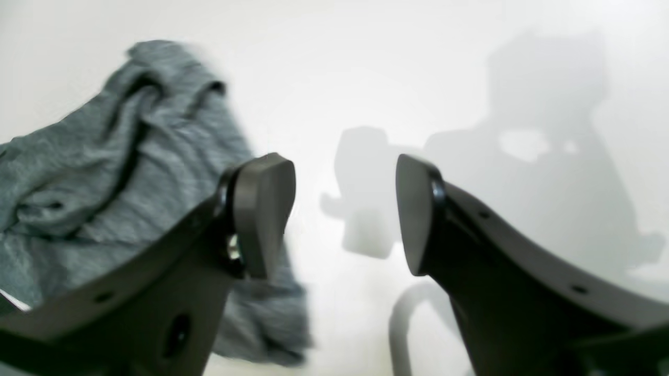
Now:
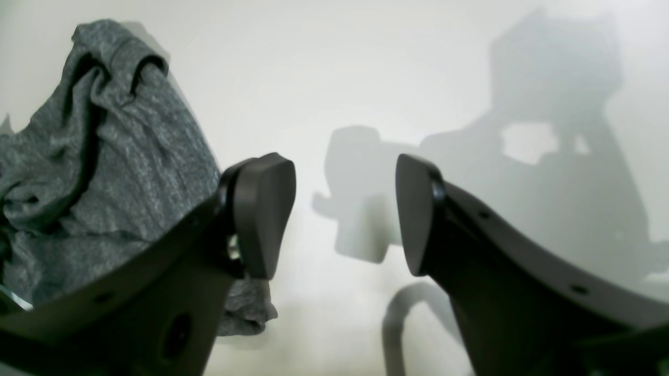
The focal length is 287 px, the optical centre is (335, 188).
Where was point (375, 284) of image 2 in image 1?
[381, 283]
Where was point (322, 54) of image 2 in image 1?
[332, 59]
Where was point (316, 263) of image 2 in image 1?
[323, 262]
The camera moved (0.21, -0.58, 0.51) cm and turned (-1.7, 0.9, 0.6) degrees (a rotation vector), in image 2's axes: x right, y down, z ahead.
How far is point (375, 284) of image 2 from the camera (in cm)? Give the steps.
Same point in image 1: (381, 283)
Lens distortion: small
Without the rotation = (381, 283) rotated by (1.7, -0.9, -0.6) degrees = (377, 273)
Shift in y = 273 - 284 = -11 px
Pixels from centre = 273 - 188 = 85 px
Depth = (focal length * move down - pixels from centre * move ahead) / shift = (287 * (-0.58) - 85 * 0.51) / (-11) = (-166.46 - 43.35) / (-11) = -209.81 / (-11) = 19.1 cm
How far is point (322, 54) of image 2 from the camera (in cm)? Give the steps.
Same point in image 1: (332, 59)
Lens distortion: small
Without the rotation = (332, 59) rotated by (1.7, -0.9, -0.6) degrees = (326, 49)
Shift in y = 49 - 54 = -5 px, too small to triangulate
Estimated depth ≈ 18.9 cm
